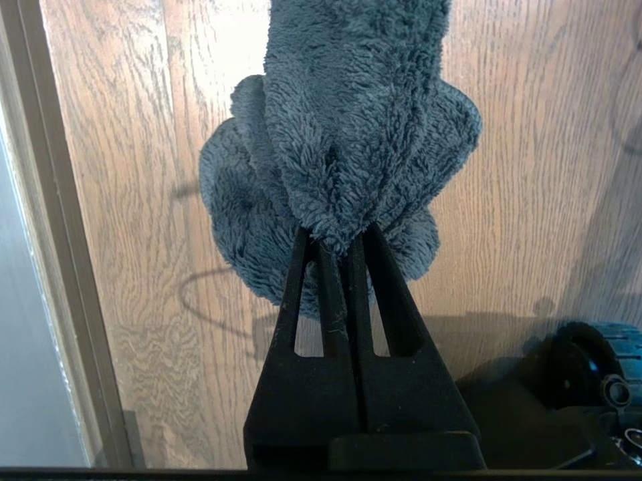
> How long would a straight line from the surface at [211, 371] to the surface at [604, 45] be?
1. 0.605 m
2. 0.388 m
1
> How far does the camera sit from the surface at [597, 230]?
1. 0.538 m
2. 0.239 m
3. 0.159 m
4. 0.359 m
1
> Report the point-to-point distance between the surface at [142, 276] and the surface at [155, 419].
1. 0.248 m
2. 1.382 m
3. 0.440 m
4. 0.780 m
1
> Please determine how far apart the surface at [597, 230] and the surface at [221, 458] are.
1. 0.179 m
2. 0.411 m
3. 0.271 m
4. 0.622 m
4
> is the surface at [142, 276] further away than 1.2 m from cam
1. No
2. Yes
1
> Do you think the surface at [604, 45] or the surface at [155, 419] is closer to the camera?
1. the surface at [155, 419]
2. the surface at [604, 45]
2
